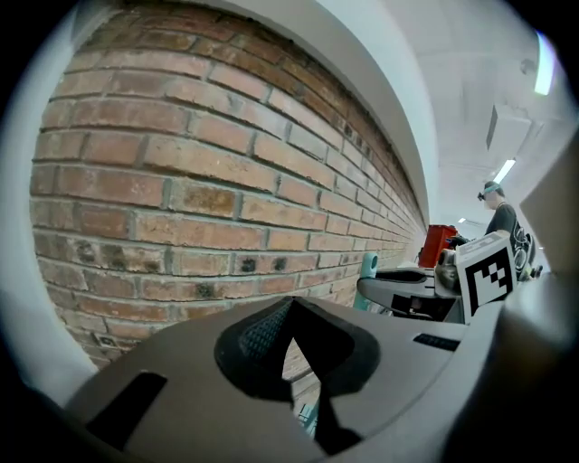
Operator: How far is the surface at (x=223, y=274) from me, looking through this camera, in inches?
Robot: approximately 9.6 in
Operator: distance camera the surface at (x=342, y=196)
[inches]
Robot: approximately 15.3 in
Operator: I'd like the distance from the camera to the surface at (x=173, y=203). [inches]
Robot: approximately 6.8 in
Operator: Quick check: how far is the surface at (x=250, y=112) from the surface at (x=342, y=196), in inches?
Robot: approximately 12.6 in
